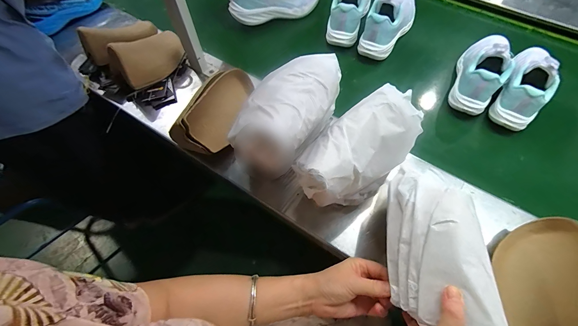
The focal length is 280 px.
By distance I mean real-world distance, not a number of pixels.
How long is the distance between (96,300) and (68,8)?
81.3 cm

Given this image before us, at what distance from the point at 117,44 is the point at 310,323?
2.195 feet

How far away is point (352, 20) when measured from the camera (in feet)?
2.162

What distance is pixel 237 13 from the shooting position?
714mm

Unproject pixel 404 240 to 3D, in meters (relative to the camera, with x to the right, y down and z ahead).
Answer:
(0.149, 0.099, 0.358)

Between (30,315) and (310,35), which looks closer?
(30,315)

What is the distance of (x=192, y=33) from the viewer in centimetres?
56.9

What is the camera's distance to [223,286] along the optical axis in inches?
15.00

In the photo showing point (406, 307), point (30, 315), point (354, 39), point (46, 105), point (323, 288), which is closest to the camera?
point (30, 315)

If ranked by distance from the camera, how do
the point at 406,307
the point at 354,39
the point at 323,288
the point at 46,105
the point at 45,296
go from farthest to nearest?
the point at 354,39
the point at 46,105
the point at 323,288
the point at 406,307
the point at 45,296

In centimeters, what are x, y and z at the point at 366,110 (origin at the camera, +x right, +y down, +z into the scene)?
(10.6, -7.2, 37.8)

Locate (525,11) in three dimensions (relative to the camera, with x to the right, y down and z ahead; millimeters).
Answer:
(628, -403, 739)

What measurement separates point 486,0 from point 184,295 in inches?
39.10

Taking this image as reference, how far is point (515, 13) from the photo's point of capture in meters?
0.739

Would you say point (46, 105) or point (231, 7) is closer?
point (46, 105)

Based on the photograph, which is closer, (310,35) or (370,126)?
(370,126)

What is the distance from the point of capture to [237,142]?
346mm

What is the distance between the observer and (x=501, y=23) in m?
0.735

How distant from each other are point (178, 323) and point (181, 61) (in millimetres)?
543

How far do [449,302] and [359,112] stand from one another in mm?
246

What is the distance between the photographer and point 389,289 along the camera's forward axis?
0.355 metres

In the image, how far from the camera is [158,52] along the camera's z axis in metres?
0.608

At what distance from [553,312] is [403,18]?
608mm
